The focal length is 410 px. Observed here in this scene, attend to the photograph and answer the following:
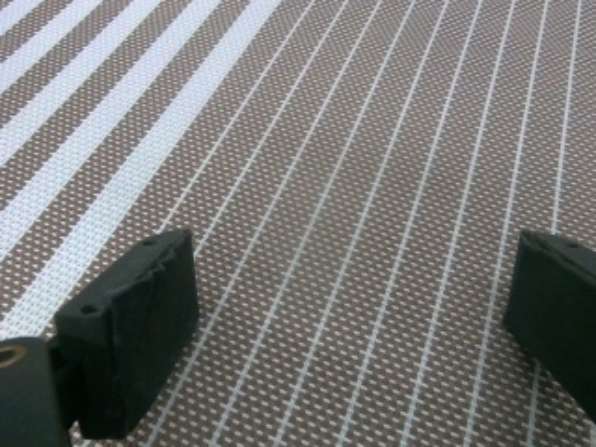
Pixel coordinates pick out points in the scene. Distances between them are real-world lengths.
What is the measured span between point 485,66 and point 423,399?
0.389ft

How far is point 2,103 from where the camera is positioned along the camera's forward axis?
0.463 feet

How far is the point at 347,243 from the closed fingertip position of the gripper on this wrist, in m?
0.002

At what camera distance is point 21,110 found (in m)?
0.139

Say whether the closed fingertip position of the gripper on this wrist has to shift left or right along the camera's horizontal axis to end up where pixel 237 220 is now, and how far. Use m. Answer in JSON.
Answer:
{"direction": "left", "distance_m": 0.031}

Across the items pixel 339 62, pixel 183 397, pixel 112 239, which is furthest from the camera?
pixel 339 62

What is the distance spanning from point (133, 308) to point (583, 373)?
75 mm

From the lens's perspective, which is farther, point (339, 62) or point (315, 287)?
point (339, 62)

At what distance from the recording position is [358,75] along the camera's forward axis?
0.143 metres

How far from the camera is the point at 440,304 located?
0.101m

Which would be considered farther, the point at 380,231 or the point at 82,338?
the point at 380,231

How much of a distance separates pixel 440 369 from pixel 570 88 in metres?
0.113

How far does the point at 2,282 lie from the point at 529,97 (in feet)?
0.560

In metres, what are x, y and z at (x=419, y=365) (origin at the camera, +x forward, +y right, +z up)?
(0.094, 0.029, -0.034)

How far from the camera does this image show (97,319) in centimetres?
5.8

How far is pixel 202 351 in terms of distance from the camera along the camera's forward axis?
98 millimetres

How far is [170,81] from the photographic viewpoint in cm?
14.4

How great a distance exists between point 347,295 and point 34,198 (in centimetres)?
9.5

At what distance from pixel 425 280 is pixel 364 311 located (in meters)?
0.019

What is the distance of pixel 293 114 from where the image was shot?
0.442 feet

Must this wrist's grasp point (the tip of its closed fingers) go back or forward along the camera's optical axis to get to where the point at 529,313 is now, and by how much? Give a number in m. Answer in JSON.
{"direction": "back", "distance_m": 0.034}

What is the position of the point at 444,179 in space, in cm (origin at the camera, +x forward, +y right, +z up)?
(12.0, 4.4, 1.3)

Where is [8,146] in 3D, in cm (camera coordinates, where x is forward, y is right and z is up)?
(13.2, -9.2, 2.5)

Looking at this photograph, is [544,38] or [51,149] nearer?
[51,149]

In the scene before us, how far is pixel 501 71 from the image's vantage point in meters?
0.143

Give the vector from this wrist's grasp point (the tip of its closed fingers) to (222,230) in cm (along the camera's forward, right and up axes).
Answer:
(0.2, -3.5, 0.5)

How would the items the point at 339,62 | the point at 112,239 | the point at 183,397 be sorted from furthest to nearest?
1. the point at 339,62
2. the point at 112,239
3. the point at 183,397
